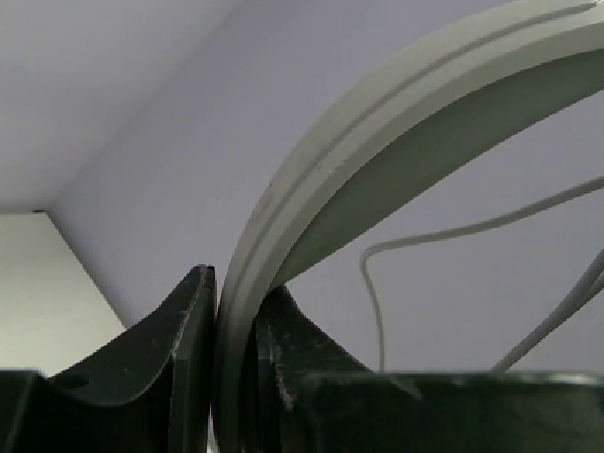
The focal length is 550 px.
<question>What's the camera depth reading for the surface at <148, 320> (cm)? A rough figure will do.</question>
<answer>10</answer>
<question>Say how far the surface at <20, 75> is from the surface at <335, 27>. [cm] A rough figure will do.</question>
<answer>47</answer>
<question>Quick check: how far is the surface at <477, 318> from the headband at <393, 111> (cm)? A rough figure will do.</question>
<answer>76</answer>
